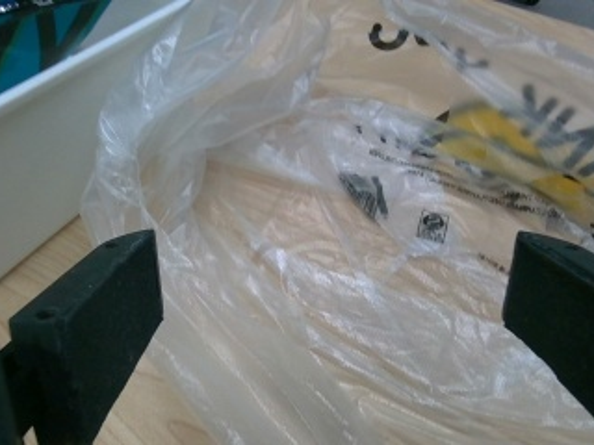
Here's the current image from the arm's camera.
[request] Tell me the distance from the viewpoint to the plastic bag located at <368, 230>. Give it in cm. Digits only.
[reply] 21.3
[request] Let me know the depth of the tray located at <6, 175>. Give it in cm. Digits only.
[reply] 15.8
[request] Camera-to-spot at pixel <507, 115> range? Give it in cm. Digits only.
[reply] 22.5
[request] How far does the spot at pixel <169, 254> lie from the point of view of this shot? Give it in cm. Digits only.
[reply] 18.8
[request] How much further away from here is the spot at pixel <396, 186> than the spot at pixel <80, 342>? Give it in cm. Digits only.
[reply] 16.7
